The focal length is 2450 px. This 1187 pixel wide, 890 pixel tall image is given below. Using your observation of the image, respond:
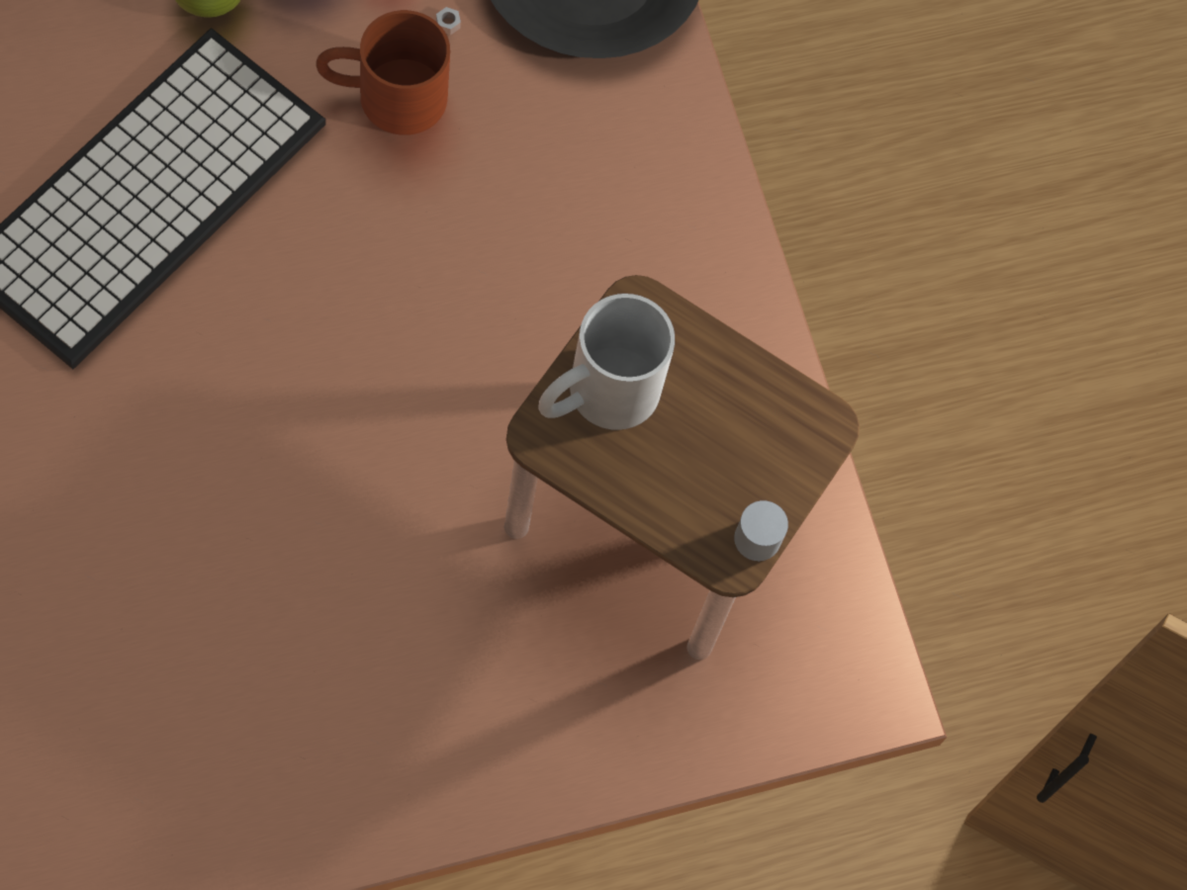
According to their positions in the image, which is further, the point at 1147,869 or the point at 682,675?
the point at 1147,869

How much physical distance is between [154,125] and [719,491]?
603 mm

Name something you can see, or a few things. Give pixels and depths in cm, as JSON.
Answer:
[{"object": "cylinder", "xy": [761, 530], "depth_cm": 173.2}, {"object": "mug", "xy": [398, 71], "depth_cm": 208.8}]

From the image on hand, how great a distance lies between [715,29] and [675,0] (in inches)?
42.13

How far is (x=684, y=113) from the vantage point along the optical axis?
2.101 meters

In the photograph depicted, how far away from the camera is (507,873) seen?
108.49 inches

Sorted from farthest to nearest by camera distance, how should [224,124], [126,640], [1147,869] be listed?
1. [1147,869]
2. [224,124]
3. [126,640]

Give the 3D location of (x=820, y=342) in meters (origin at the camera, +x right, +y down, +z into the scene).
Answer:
(0.280, -0.126, 3.029)

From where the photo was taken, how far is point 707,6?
319.2cm

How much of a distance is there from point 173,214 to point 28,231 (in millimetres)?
117

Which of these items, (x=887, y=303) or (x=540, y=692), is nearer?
(x=540, y=692)

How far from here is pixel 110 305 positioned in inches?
77.66

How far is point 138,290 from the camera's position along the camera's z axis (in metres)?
1.983

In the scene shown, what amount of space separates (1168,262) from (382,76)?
137.3cm

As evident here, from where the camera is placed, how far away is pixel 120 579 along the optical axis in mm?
1907

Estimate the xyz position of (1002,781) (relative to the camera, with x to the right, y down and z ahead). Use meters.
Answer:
(0.443, 0.365, 2.658)

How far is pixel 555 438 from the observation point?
5.842 ft

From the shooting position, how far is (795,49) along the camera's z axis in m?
3.179
